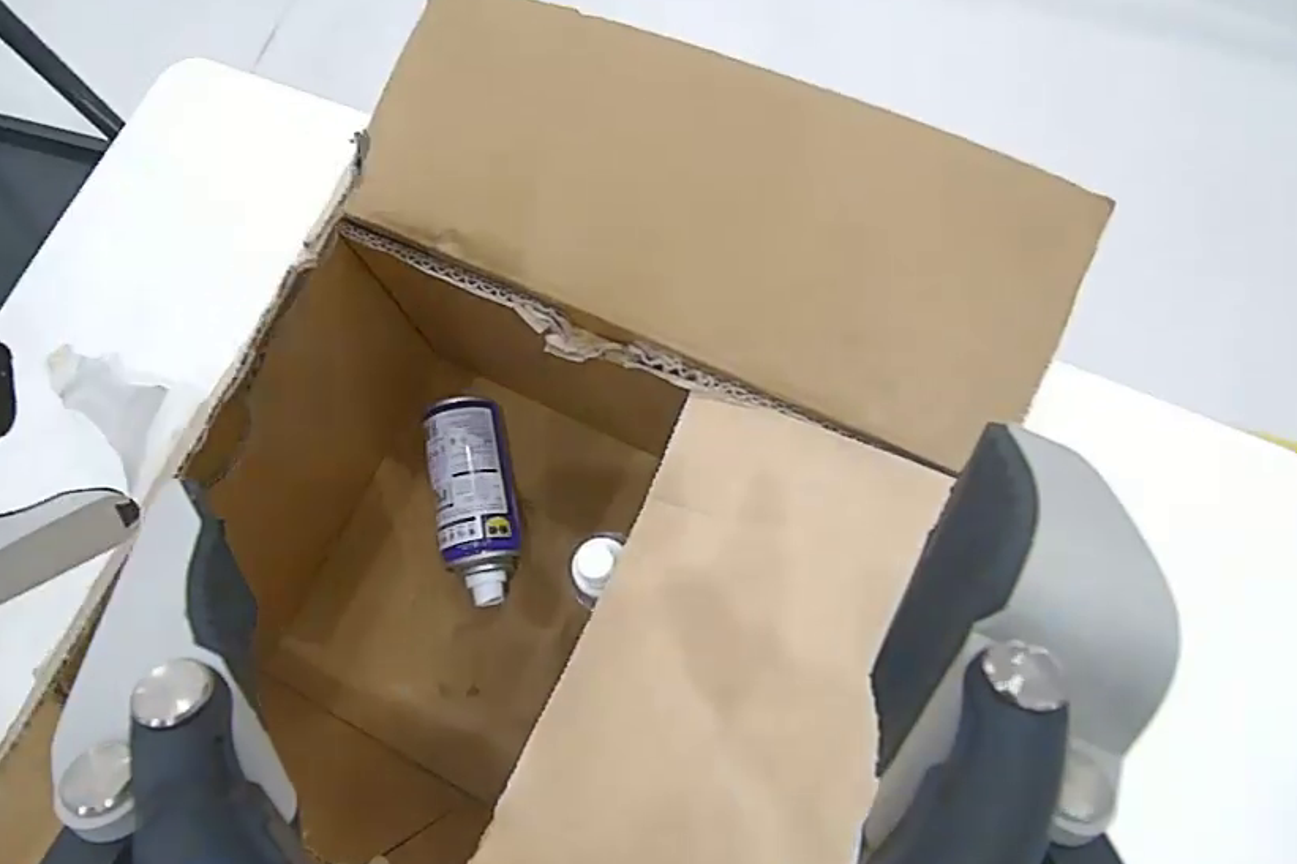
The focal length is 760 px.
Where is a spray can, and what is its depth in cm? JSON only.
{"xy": [473, 498], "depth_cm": 42.6}
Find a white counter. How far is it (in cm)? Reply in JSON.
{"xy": [1288, 597], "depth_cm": 40.4}
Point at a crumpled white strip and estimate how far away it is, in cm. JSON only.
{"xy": [101, 386], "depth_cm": 52.4}
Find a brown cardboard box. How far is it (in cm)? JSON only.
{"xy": [730, 199], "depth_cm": 31.8}
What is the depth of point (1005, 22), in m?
1.26
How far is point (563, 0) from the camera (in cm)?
135.0
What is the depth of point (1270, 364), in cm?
104.6
